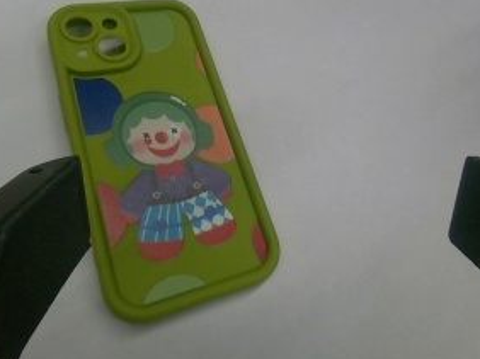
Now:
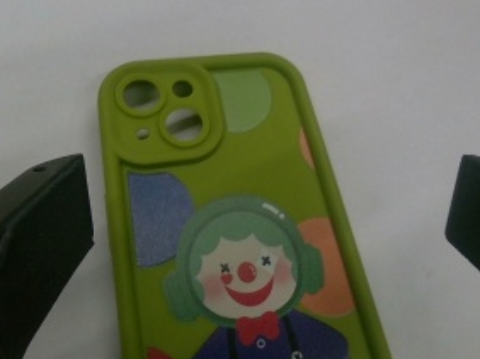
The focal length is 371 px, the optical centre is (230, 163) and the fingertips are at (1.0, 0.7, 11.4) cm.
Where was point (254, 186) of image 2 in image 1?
[164, 86]
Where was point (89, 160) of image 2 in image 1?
[44, 72]
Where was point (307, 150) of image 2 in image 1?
[201, 64]
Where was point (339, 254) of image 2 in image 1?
[224, 126]
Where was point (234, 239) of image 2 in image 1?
[152, 118]
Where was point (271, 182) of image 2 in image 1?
[176, 84]
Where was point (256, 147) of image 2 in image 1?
[165, 61]
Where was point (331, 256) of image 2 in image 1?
[218, 127]
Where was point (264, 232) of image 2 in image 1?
[172, 113]
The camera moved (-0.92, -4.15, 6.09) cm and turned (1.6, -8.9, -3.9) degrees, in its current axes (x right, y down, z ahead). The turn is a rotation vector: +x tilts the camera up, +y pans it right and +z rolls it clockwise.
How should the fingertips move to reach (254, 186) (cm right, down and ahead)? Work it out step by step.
In image 1: (164, 86)
Lens distortion: small
Without the rotation = (164, 86) rotated by (-1.6, 8.9, 3.9) degrees = (227, 95)
Disparity in y = 95 - 186 = -91 px
Pixels from centre = 95 - 163 = -68 px
Depth = (focal length × move down - pixels from centre × move ahead) / disparity = (371 × (-4.15) - (-68) × 6.09) / (-91) = (-1539.65 - (-414.12)) / (-91) = -1125.53 / (-91) = 12.4 cm
Right of the camera = (x - centre x) × depth / focal length = (254 - 230) × 12.4 / 371 = 0.8 cm
Down from the camera = (y - centre y) × depth / focal length = (186 - 163) × 12.4 / 371 = 0.8 cm
From the fingertips = (right, down, depth) - fingertips = (0.8, 0.8, 12.4) - (1.0, 0.7, 11.4) = (-0.2, 0.1, 1.0) cm
Between the fingers? maybe
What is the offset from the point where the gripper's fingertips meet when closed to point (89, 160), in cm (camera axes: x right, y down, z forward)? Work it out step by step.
In image 1: (44, 72)
Lens distortion: small
Without the rotation = (44, 72) rotated by (-1.6, 8.9, 3.9) degrees = (118, 78)
Disparity in y = 78 - 160 = -82 px
Pixels from centre = 78 - 163 = -85 px
Depth = (focal length × move down - pixels from centre × move ahead) / disparity = (371 × (-4.15) - (-85) × 6.09) / (-82) = (-1539.65 - (-517.65)) / (-82) = -1022 / (-82) = 12.5 cm
Right of the camera = (x - centre x) × depth / focal length = (89 - 230) × 12.5 / 371 = -4.8 cm
Down from the camera = (y - centre y) × depth / focal length = (160 - 163) × 12.5 / 371 = -0.1 cm
From the fingertips = (right, down, depth) - fingertips = (-4.8, -0.1, 12.5) - (1.0, 0.7, 11.4) = (-5.8, -0.8, 1.1) cm
Between the fingers? no
